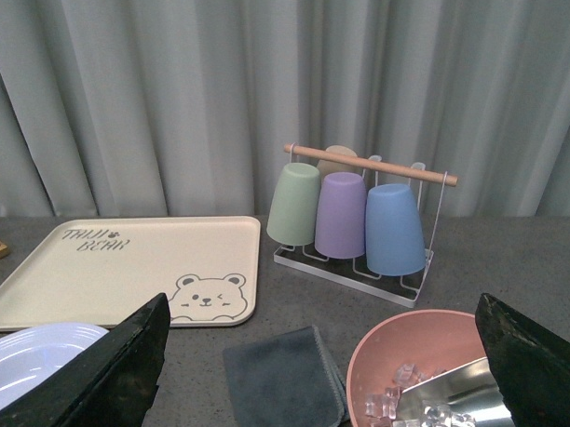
From the camera's viewpoint, the farther of the point at (326,175) and the point at (184,192) is the point at (184,192).
The point at (316,191) and the point at (184,192) are 318 mm apart.
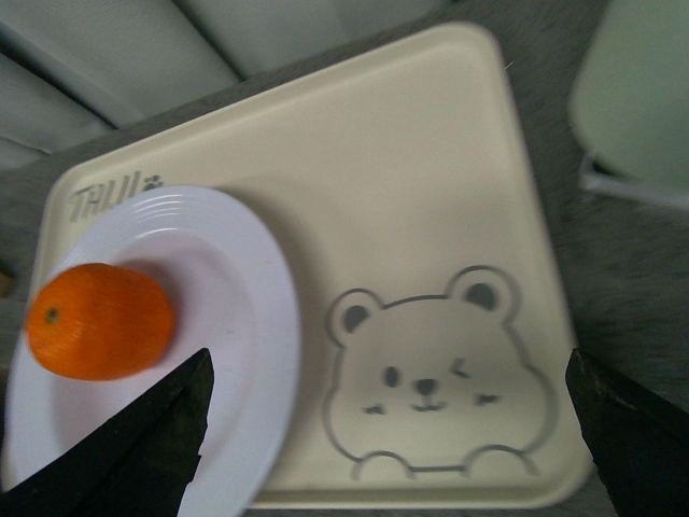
From the camera's viewpoint, the farther of the point at (520,269) and the point at (331,221) is the point at (331,221).
The point at (264,313) and the point at (520,269) are 139 mm apart.
